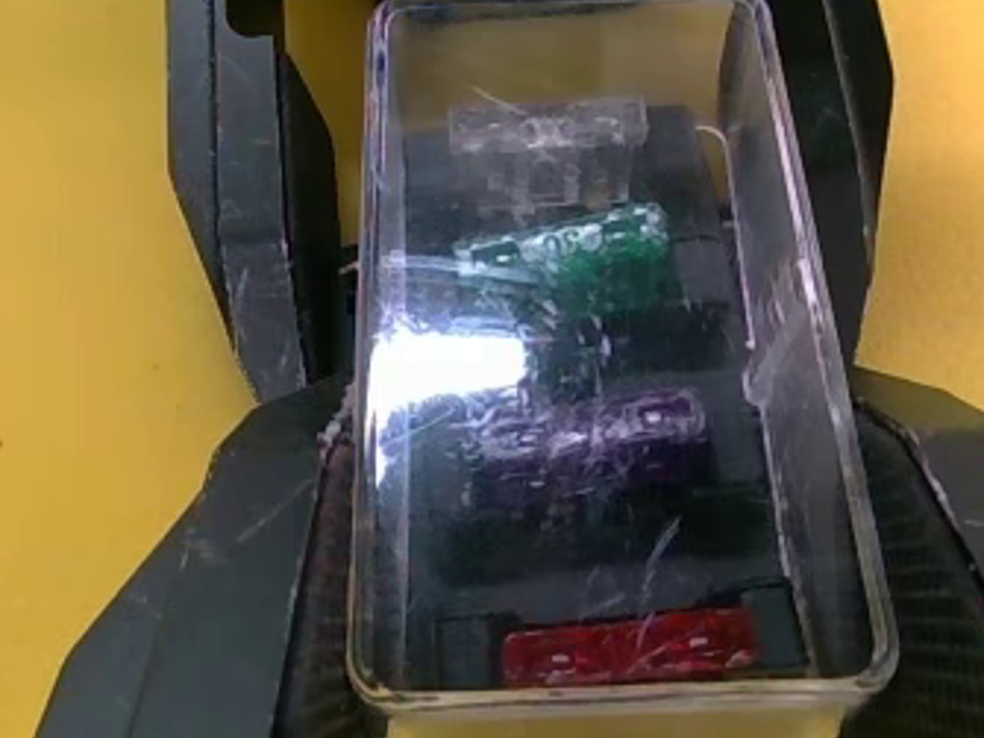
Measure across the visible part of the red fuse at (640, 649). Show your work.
Physical size ~ 1.7 cm
Endpoints: (502, 662), (753, 639)
Apparent size = sqrt((753 - 502)**2 + (662 - 639)**2) = 252 px
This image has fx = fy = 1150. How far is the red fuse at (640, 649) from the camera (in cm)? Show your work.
Depth = focal length * physical size / apparent size = 1150 * 1.7 / 252 = 7.8 cm
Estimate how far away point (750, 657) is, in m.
0.08
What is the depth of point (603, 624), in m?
0.08
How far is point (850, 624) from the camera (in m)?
0.07
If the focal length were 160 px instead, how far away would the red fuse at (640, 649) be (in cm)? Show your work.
Depth = focal length * physical size / apparent size = 160 * 1.7 / 252 = 1.1 cm
